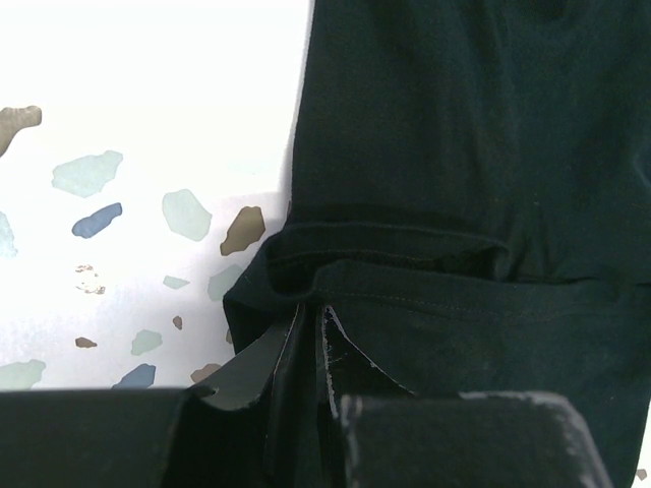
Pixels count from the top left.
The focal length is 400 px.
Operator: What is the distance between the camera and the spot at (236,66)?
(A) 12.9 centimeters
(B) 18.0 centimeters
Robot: (A) 12.9 centimeters
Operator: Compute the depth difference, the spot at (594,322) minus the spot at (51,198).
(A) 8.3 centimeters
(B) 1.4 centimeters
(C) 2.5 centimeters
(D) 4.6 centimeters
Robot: (A) 8.3 centimeters
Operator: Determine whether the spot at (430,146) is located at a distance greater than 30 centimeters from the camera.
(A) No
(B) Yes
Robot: (A) No
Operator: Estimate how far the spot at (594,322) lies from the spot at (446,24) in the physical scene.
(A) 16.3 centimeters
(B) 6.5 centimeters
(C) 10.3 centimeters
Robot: (A) 16.3 centimeters
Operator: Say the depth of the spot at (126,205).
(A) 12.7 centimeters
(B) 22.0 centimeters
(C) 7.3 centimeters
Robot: (A) 12.7 centimeters
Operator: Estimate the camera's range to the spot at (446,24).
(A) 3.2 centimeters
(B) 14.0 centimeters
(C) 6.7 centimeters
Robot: (B) 14.0 centimeters
